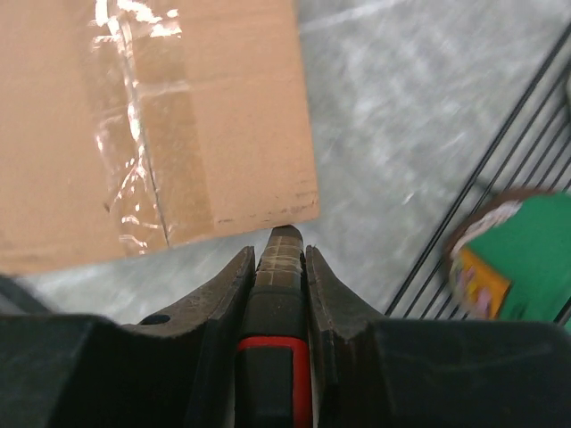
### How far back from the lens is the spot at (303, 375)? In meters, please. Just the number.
0.087

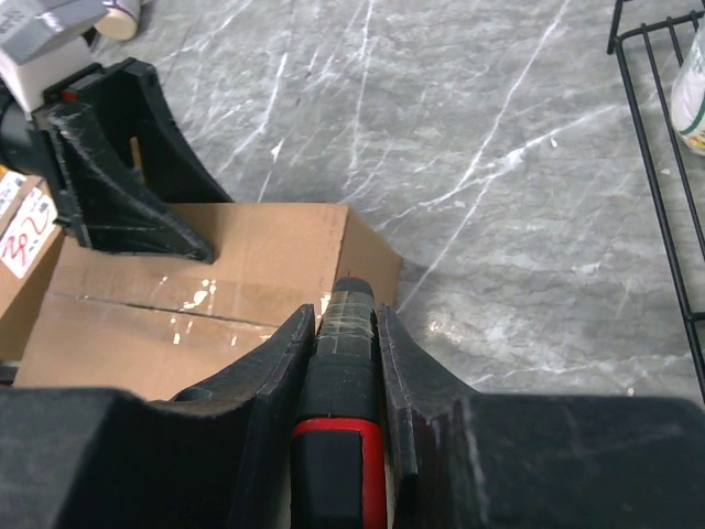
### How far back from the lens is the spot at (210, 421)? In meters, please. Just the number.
0.047

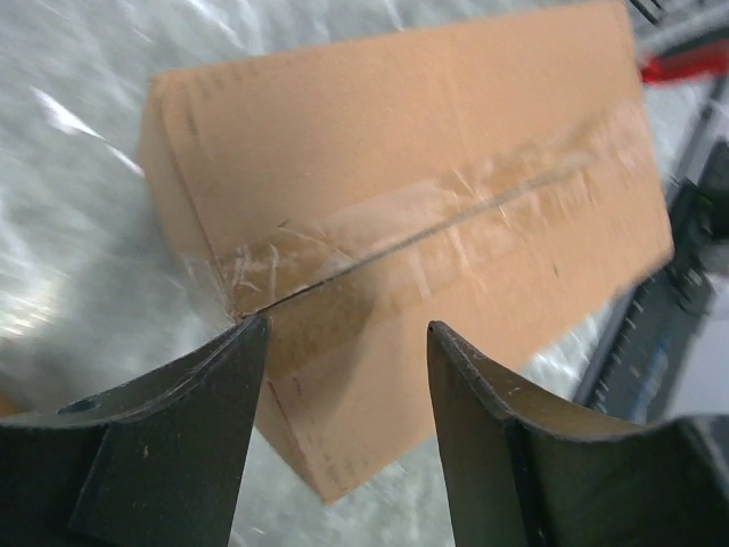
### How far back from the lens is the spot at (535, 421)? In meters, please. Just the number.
0.070

